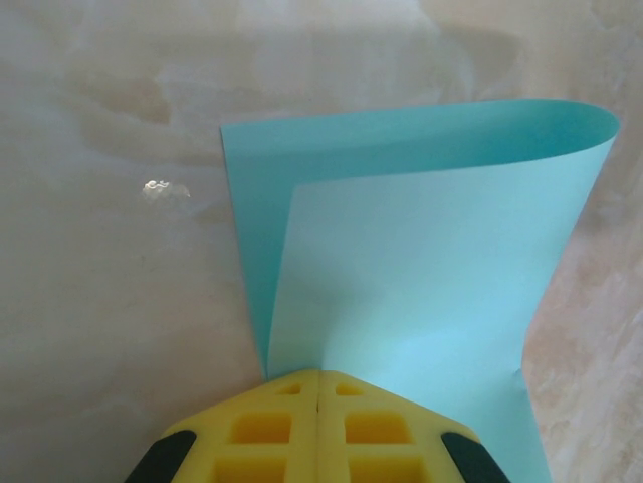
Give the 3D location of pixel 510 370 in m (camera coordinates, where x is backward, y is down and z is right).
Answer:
(-0.134, 0.043, 0.067)

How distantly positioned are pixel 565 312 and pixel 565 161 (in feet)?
0.231

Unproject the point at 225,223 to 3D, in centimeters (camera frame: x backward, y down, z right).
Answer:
(-7.1, -0.4, -1.6)

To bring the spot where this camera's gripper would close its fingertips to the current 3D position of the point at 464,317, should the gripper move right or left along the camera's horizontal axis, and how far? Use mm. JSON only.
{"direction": "right", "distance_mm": 41}

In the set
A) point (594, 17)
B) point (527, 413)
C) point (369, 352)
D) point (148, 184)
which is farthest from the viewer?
point (527, 413)

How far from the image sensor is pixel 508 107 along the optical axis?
0.103 m

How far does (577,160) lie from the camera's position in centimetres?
11.6

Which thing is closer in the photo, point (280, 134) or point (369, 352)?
point (280, 134)

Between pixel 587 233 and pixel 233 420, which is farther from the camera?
pixel 587 233

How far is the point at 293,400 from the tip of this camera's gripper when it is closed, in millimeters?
20

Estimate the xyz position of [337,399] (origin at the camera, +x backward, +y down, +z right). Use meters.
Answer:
(-0.075, 0.029, 0.004)

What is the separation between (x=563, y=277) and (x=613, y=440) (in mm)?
143

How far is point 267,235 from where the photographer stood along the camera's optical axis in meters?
0.074

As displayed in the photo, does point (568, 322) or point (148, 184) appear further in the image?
point (568, 322)

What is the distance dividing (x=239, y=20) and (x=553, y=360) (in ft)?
0.542

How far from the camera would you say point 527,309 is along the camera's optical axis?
129mm

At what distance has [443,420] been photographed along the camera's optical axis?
6.8 centimetres

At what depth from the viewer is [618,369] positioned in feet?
0.662

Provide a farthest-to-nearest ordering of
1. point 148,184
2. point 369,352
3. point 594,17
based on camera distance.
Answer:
point 594,17 → point 369,352 → point 148,184

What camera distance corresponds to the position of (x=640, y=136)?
0.520 ft

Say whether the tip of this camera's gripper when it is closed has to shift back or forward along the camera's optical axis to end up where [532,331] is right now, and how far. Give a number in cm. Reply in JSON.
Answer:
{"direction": "forward", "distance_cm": 4.9}

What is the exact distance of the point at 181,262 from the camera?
6.8 cm

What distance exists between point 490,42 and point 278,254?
0.077 metres

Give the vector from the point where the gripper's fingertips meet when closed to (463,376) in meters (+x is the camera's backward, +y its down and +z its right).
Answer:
(-0.025, 0.005, 0.044)

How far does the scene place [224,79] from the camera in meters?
0.065

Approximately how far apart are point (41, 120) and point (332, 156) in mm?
47

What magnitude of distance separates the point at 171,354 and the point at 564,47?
5.33 inches
